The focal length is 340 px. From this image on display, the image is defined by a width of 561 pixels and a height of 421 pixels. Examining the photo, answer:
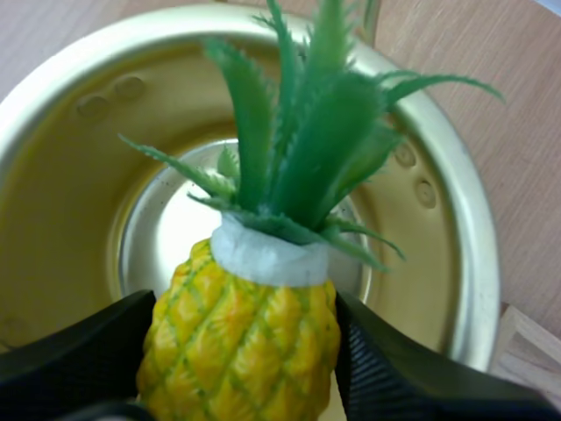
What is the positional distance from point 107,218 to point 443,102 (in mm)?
175

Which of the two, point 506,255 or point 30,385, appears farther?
point 506,255

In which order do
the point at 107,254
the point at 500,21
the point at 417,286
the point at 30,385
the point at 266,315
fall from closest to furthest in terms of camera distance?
the point at 30,385 < the point at 266,315 < the point at 417,286 < the point at 107,254 < the point at 500,21

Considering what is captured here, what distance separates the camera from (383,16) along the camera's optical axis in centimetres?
17.9

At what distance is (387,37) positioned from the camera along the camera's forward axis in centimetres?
17.8

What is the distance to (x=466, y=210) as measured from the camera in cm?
9.7

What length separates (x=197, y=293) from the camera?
88mm

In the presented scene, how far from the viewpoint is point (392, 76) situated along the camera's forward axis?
0.10m

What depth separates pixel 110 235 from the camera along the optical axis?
0.16m

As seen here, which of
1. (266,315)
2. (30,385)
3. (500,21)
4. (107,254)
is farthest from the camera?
(500,21)

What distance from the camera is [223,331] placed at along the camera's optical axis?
3.22 inches

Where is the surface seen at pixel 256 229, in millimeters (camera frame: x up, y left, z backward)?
(-4, 7, -90)

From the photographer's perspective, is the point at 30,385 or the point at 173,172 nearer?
the point at 30,385

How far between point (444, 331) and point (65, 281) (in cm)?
14.0

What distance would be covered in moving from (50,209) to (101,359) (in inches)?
2.62

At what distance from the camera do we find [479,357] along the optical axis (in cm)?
9.3

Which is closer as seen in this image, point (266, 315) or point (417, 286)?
point (266, 315)

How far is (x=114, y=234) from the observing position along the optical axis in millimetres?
160

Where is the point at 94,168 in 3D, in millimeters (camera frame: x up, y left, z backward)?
(18, 75, -134)

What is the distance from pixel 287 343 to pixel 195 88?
0.10m

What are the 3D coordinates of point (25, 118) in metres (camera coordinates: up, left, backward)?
(0.029, 0.077, -0.101)

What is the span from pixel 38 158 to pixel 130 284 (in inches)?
2.93

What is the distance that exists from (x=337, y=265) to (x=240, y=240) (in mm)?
85
